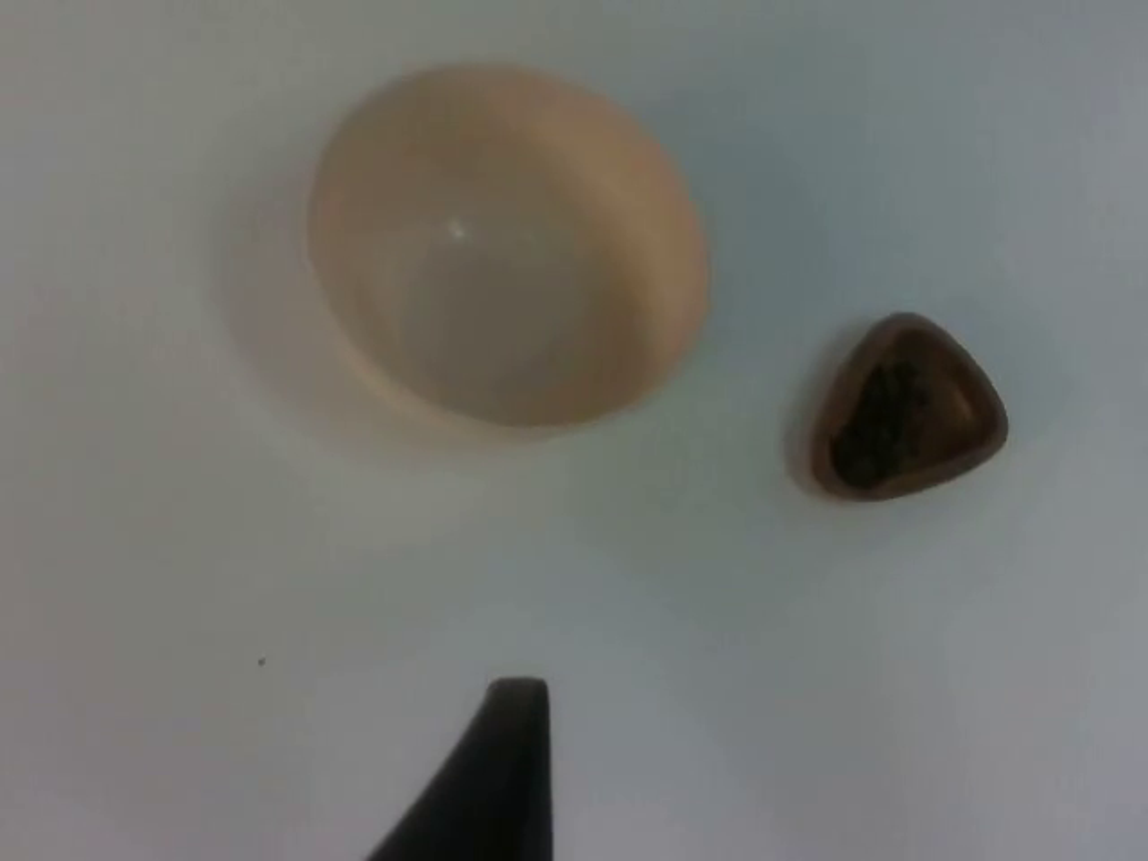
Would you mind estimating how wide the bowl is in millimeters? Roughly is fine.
160
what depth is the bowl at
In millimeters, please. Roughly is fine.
468
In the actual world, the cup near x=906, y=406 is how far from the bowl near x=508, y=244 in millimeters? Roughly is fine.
185
